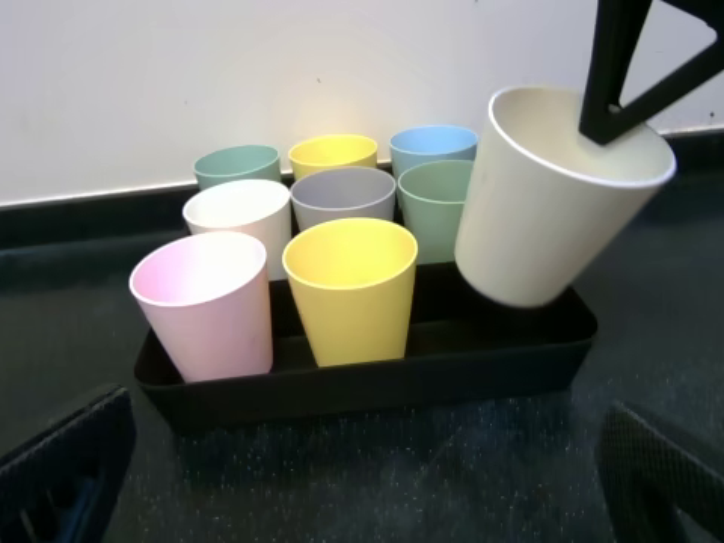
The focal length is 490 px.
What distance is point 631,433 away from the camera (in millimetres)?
81

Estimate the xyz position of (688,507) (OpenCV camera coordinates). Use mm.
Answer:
(42, 31, 65)

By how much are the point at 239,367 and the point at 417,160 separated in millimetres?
219

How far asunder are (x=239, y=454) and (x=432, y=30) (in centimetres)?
37.7

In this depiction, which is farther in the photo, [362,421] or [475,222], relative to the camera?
[362,421]

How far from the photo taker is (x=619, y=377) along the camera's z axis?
298 mm

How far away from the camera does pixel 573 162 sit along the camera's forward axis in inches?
9.18

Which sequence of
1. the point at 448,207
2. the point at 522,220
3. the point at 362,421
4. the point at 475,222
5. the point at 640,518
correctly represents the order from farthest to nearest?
the point at 448,207, the point at 362,421, the point at 475,222, the point at 522,220, the point at 640,518

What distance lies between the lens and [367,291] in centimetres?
24.2

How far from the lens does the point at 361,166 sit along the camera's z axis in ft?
1.217

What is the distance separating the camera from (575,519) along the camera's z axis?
22.5 centimetres

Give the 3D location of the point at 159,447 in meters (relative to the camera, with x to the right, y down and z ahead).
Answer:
(-0.117, 0.101, 0.274)

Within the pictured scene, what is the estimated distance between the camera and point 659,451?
7.4cm

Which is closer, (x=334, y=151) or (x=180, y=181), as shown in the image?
(x=334, y=151)

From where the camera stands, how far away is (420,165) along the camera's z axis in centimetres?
36.5

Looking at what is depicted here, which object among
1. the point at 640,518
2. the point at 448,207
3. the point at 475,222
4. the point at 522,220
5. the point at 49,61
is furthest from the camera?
the point at 49,61

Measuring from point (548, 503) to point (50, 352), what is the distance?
34.5cm

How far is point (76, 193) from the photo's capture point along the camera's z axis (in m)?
0.478

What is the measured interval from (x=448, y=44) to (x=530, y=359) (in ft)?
0.999

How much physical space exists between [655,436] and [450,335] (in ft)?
0.852

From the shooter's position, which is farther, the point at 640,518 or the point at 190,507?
the point at 190,507

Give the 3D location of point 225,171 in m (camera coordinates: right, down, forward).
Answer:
(-0.121, -0.089, 0.429)

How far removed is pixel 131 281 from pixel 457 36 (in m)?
0.349
